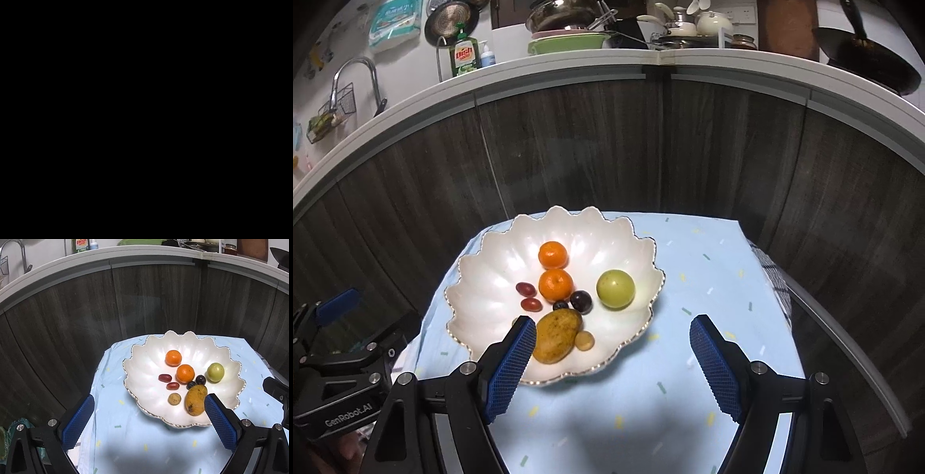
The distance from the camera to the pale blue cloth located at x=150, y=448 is 212mm.
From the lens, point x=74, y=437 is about 69mm away.
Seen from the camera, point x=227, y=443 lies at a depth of 59mm.
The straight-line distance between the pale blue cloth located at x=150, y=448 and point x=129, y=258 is 532mm.
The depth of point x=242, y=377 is 315mm.
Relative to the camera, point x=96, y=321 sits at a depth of 444mm.
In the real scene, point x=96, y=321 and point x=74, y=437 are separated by 432mm, point to point.
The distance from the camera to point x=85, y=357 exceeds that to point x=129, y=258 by 133mm.
